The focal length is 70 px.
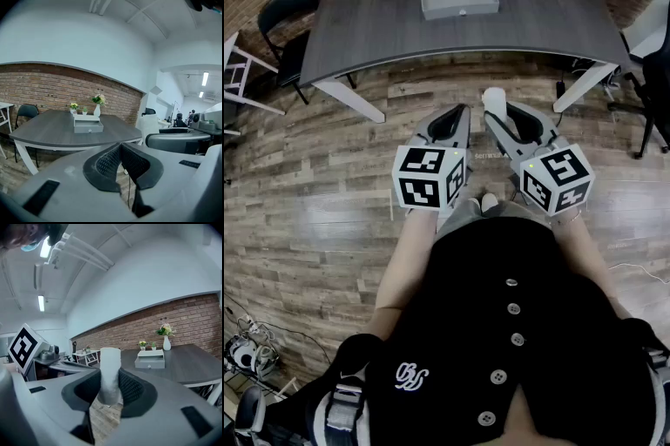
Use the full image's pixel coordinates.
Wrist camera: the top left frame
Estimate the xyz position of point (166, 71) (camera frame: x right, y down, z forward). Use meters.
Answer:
(1.426, -1.055, 1.211)

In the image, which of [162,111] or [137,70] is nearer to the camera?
[137,70]

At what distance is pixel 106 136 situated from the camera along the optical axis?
1.701ft

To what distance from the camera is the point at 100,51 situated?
83.3 cm

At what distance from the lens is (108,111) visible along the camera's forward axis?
4.202 ft

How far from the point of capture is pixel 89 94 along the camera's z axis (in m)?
1.060

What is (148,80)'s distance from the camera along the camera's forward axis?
54.85 inches

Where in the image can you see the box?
(88, 126)

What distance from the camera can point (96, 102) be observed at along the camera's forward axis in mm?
956

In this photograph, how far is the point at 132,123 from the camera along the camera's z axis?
163.6cm

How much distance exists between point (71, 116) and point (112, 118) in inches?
24.38

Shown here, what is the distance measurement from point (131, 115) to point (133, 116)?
60 millimetres

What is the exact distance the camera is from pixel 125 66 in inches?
42.44

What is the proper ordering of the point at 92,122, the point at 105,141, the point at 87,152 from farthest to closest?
the point at 92,122, the point at 105,141, the point at 87,152

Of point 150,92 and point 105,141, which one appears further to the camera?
point 150,92

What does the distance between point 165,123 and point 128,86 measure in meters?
1.540

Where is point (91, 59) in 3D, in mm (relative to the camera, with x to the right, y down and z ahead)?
(-312, -768, 820)

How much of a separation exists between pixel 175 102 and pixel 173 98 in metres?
0.385
